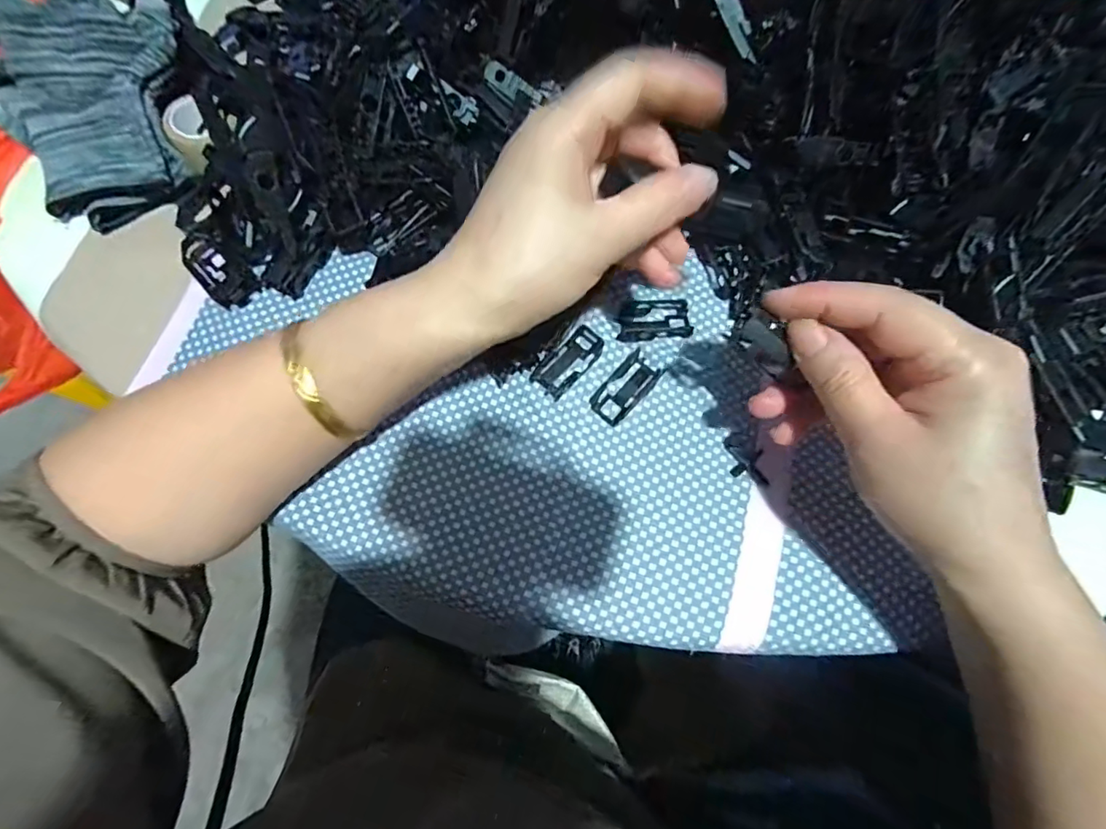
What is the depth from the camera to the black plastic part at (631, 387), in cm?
27.0
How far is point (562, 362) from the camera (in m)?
0.270
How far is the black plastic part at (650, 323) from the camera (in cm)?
28.1
